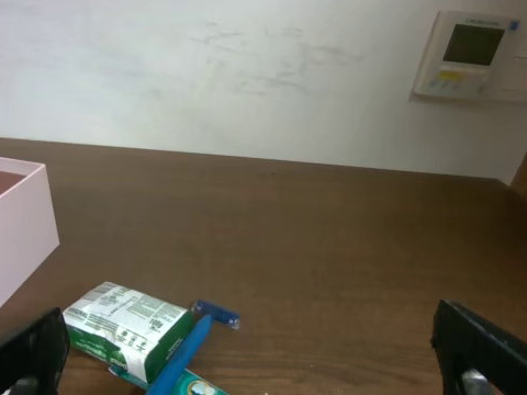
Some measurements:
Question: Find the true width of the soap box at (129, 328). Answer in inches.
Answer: 2.1 in

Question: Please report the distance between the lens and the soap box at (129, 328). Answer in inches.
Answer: 9.7 in

